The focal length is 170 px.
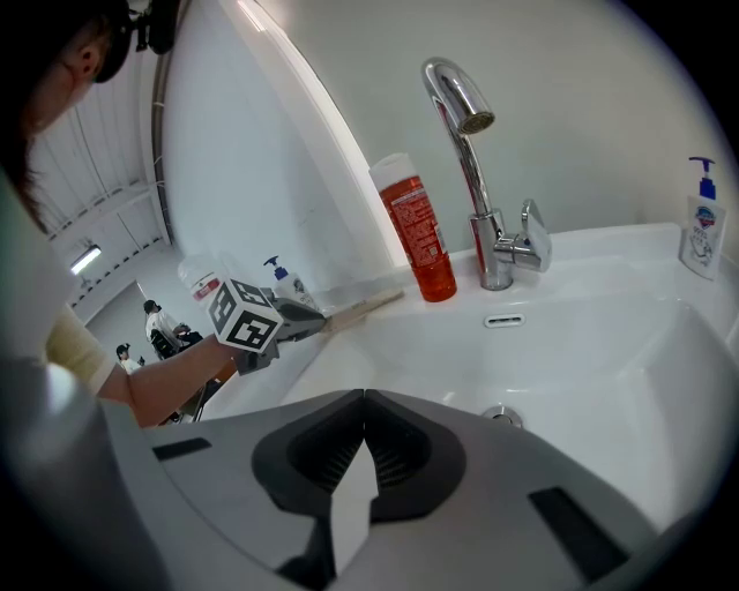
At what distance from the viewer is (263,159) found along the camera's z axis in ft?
1.155

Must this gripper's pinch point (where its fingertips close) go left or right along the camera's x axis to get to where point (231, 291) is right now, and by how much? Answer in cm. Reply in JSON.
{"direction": "left", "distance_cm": 16.5}

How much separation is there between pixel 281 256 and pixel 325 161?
1.128 ft

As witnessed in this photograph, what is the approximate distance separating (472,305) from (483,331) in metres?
0.040

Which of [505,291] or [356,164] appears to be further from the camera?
[356,164]

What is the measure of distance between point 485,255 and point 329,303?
0.393 m

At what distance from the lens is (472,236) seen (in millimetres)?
211

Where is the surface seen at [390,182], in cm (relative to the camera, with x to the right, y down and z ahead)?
(2.7, -14.3, 18.9)

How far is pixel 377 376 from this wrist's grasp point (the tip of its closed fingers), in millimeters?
264

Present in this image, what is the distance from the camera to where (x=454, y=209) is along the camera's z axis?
1.184ft

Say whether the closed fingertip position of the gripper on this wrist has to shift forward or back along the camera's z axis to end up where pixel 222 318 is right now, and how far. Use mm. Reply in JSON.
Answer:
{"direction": "forward", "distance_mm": 76}

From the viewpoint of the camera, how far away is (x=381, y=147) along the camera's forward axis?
35.3 centimetres

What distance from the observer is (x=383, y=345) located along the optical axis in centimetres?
32.7

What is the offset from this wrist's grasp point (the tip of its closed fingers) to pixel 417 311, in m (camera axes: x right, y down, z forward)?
(0.085, -0.036, 0.168)

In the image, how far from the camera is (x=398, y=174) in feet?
0.597

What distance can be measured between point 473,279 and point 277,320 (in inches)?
11.97

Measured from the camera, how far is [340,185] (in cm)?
35.1

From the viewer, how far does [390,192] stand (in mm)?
195

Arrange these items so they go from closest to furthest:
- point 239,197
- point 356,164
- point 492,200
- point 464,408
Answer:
point 464,408, point 492,200, point 356,164, point 239,197

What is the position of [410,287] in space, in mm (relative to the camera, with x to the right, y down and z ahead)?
(80, -23, 328)

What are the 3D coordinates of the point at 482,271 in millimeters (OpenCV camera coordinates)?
(165, -42, 228)

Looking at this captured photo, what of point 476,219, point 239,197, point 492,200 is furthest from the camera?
point 239,197

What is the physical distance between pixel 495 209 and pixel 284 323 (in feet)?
1.130

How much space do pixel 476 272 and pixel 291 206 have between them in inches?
17.82

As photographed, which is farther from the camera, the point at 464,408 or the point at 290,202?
the point at 290,202

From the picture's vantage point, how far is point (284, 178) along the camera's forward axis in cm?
36.0
